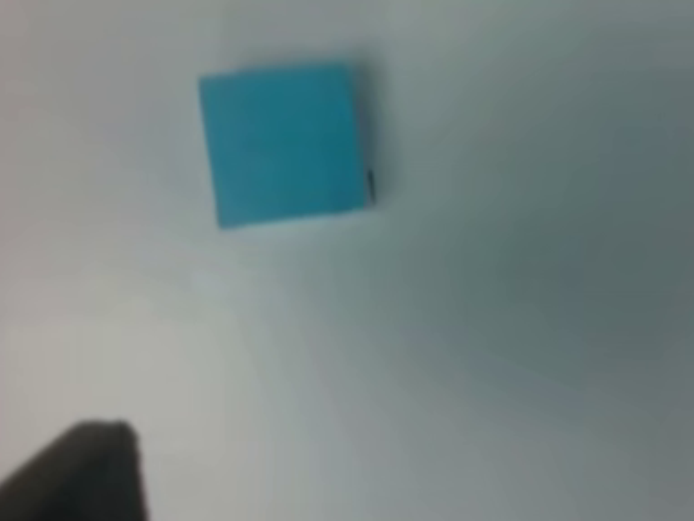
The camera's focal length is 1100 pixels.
### What direction, left or right, puts the gripper in line with the light blue block?
left

